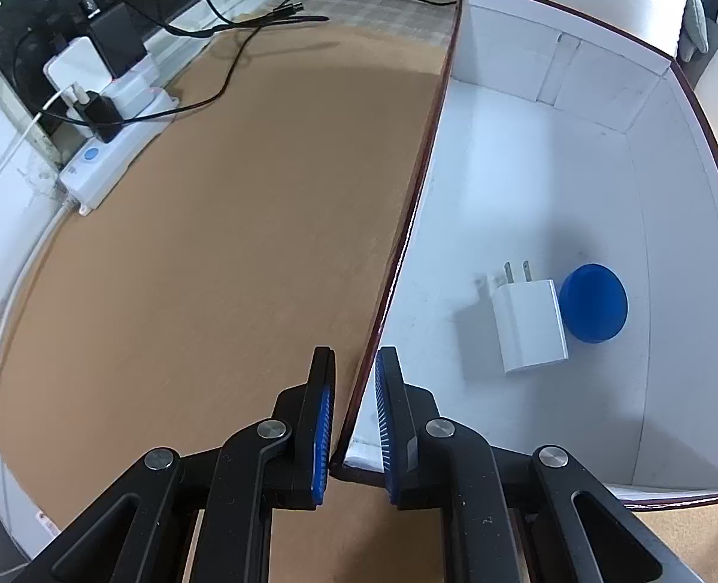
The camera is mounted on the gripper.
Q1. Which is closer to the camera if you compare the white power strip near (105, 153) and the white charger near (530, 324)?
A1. The white charger is nearer the lens.

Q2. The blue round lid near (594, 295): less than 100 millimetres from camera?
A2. no

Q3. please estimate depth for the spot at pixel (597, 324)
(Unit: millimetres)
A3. The depth is 188 millimetres.

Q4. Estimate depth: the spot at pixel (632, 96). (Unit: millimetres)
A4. The camera is 218 millimetres from the spot at pixel (632, 96).

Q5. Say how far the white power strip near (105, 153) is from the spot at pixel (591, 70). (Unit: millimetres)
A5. My estimate is 406 millimetres.

